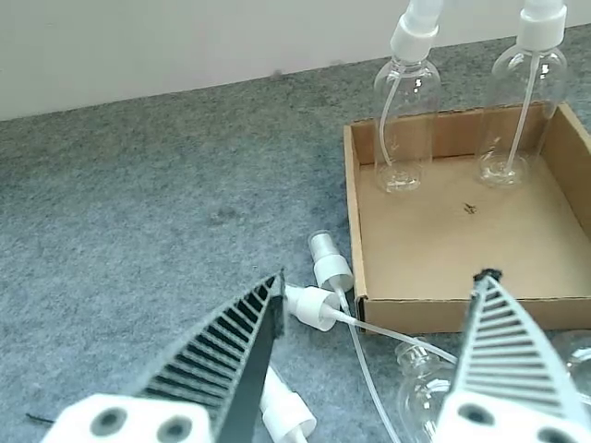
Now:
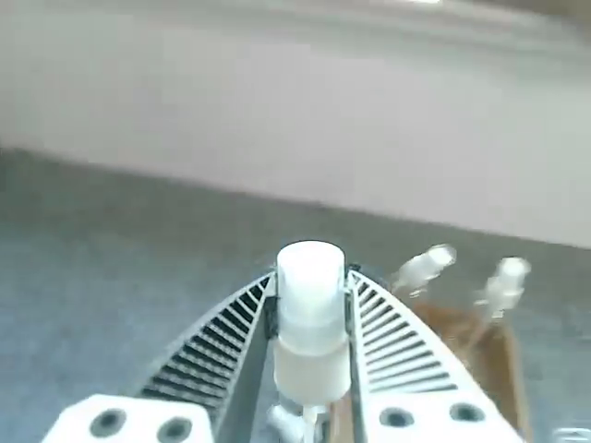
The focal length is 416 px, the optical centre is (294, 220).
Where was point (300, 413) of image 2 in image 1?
[315, 287]
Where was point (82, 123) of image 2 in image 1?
out of view
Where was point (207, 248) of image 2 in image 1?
[161, 154]
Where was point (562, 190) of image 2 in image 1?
out of view
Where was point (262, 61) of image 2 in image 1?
out of view
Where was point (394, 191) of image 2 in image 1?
[368, 17]
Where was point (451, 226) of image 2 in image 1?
[450, 44]
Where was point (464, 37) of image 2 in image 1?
out of view
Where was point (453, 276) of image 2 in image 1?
[469, 91]
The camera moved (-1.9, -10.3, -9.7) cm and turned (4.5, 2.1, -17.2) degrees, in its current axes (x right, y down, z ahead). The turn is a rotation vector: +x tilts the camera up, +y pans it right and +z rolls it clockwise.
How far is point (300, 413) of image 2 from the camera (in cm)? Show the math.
Match in image 1: (315, 287)
Lens distortion: small
Without the rotation = (315, 287) rotated by (-4.5, -2.1, 17.2) degrees = (274, 322)
Disparity in y = 322 − 413 = -91 px
Pixels from centre = 322 − 220 = 102 px
Depth = (focal length × move down − pixels from centre × move ahead) ÷ disparity = (416 × (-10.3) − 102 × (-9.7)) ÷ (-91) = (-4284.8 − (-989.4)) ÷ (-91) = -3295.4 ÷ (-91) = 36.2 cm
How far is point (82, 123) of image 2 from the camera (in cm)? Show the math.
Match in image 1: out of view, so can't triangulate
Estimated depth ≈ 53.8 cm
